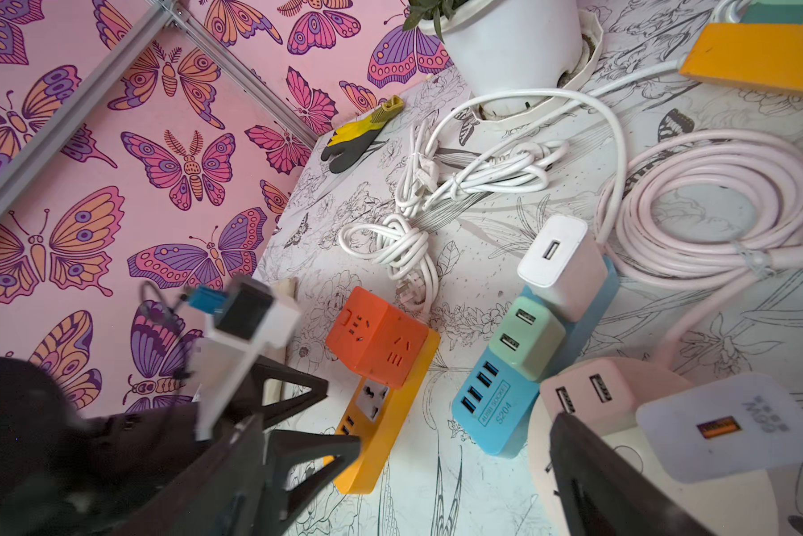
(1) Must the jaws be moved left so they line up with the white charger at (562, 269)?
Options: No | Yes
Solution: No
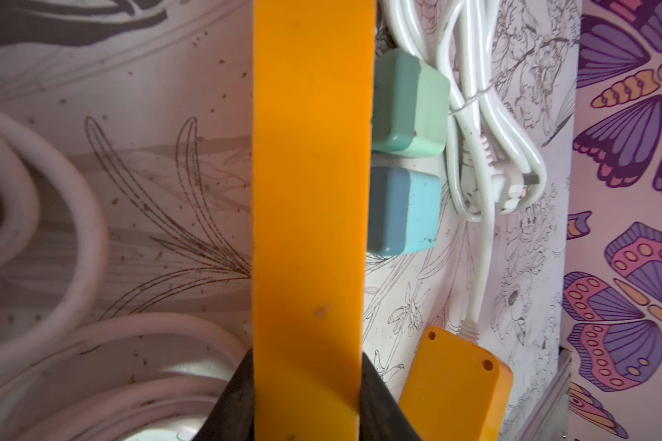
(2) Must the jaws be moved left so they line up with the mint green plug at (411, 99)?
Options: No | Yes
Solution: No
